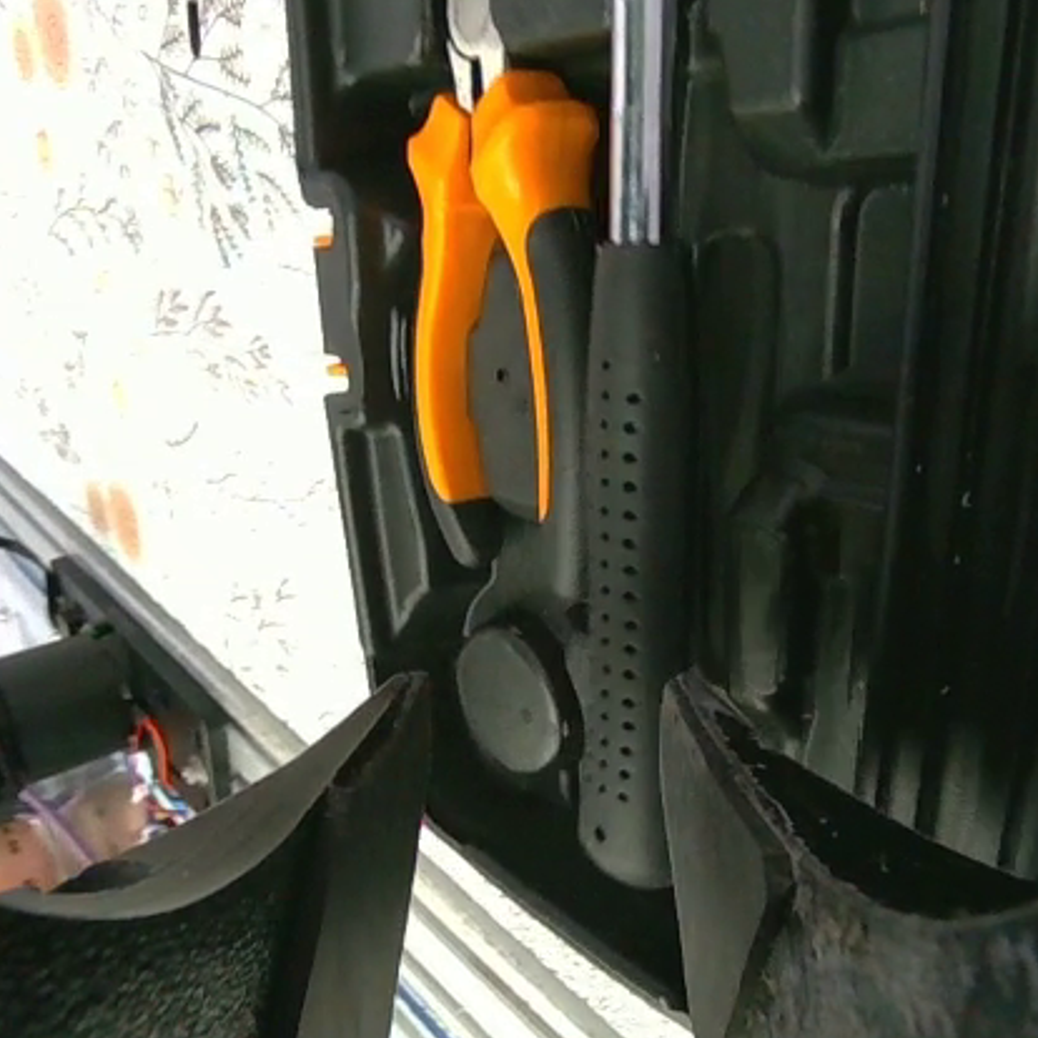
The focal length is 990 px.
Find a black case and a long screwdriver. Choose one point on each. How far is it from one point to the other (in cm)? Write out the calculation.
Black case: at (1009, 209), depth ≈ 10.5 cm
Long screwdriver: at (643, 445), depth ≈ 15.2 cm
Difference in the image plane ≈ 4.0 cm
Depth difference = 15.2 − 10.5 = 4.7 cm
Total distance = √(difference in the image plane² + depth difference²) = √(4.0² + 4.7²) = 6.2 cm
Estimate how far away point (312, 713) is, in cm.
35.3
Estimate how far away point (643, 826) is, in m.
0.18
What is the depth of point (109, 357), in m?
0.42
